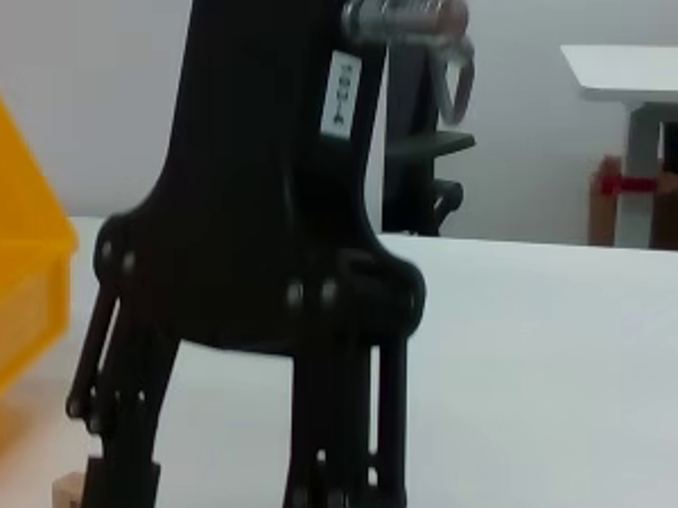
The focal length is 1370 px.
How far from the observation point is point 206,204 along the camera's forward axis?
0.298m

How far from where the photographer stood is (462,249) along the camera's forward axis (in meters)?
0.773

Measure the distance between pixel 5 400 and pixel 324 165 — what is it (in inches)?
10.82

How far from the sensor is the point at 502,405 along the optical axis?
542 mm

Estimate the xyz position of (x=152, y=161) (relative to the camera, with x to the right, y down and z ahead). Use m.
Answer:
(-0.114, -0.057, 0.840)

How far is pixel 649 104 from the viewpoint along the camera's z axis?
213.9 centimetres

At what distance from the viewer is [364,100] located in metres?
0.300

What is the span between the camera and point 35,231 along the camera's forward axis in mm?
522

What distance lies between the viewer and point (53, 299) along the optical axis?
50.3 centimetres

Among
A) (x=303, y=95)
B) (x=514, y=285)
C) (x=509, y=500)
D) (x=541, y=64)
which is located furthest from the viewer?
(x=541, y=64)

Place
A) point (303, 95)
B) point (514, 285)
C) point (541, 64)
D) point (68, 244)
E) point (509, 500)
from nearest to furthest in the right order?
point (303, 95) → point (509, 500) → point (68, 244) → point (514, 285) → point (541, 64)

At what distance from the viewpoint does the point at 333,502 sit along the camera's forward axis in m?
0.296

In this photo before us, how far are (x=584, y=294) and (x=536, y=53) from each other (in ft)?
6.936

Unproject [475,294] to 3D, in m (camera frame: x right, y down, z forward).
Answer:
(0.066, 0.020, 0.689)

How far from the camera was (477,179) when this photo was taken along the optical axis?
2.827m

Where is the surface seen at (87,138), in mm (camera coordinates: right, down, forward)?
(-155, -72, 839)

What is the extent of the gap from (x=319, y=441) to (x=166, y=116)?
1.844ft

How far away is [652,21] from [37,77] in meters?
2.070

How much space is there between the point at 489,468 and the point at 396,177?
51.33 inches

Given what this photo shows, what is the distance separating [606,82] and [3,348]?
5.680ft

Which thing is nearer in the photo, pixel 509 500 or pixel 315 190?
pixel 315 190

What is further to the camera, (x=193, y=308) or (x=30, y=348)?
(x=30, y=348)

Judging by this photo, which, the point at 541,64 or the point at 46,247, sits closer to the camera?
the point at 46,247
